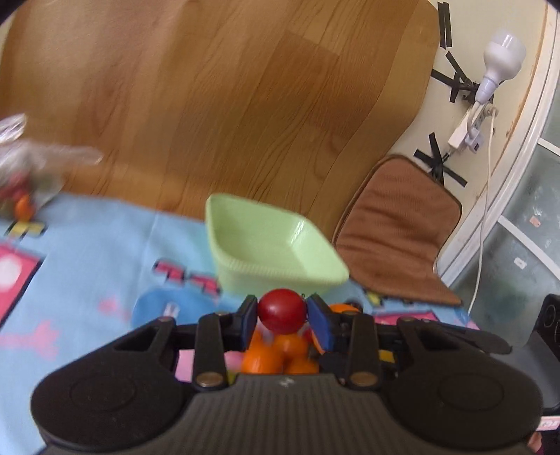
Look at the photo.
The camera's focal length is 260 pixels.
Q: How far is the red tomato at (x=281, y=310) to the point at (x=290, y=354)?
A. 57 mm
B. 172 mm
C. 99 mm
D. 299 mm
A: C.
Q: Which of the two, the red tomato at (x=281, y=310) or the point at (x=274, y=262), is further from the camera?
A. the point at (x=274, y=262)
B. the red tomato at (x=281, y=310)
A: A.
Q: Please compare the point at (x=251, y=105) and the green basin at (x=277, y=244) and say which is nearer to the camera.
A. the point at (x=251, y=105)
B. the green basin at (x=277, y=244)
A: A.
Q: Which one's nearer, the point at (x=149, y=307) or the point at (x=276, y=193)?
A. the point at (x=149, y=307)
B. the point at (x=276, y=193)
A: A.
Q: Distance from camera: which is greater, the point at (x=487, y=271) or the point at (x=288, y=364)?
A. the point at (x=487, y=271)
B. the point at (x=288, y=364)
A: A.
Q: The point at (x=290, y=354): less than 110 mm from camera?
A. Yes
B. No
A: B.
